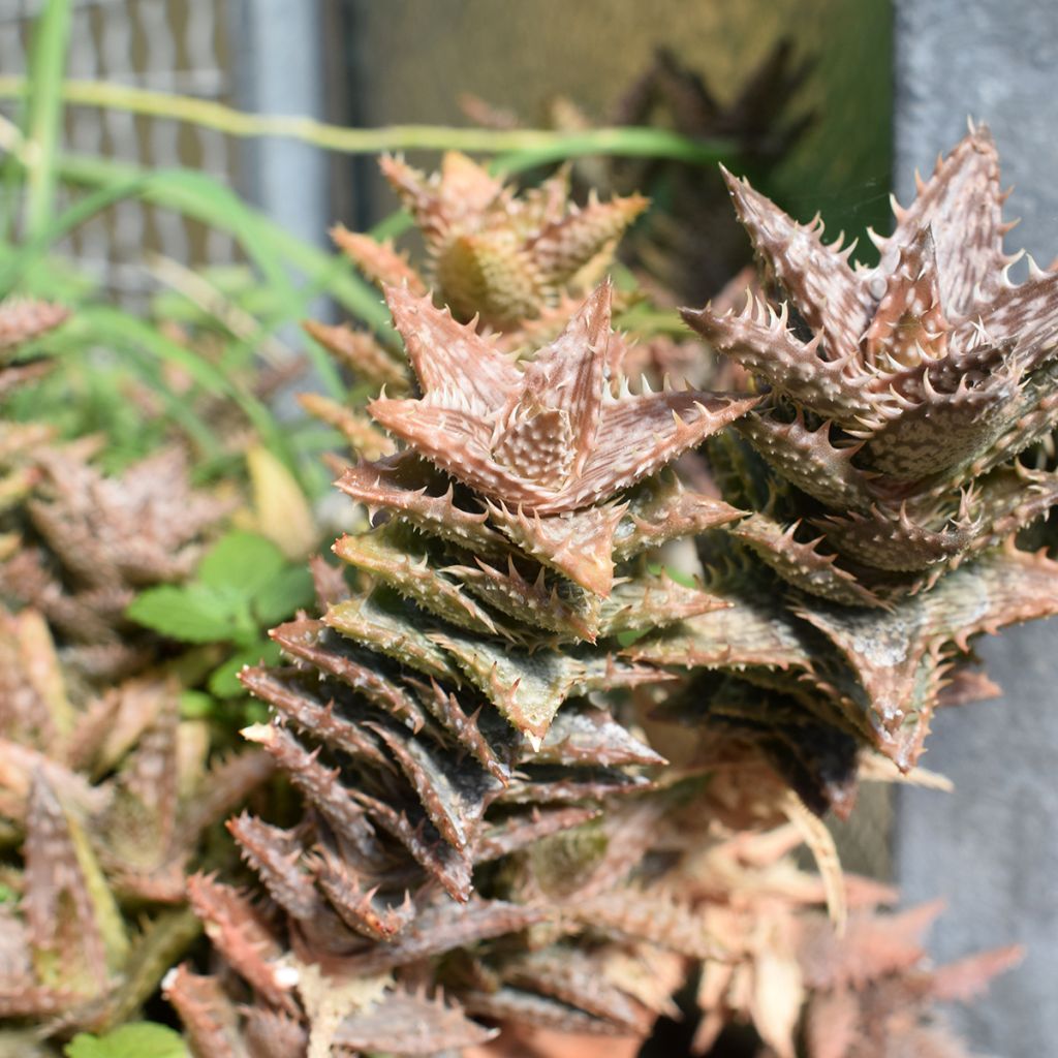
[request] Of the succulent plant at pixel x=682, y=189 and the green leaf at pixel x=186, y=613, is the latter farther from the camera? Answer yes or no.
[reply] no
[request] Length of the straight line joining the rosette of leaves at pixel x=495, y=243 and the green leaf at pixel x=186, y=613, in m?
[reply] about 0.107 m
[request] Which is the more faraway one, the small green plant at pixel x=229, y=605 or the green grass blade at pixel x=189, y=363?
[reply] the green grass blade
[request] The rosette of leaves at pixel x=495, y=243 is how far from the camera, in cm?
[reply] about 29.8 cm
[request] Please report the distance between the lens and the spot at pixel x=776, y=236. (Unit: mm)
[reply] about 258 mm
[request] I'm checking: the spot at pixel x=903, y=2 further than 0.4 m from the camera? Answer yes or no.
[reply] no
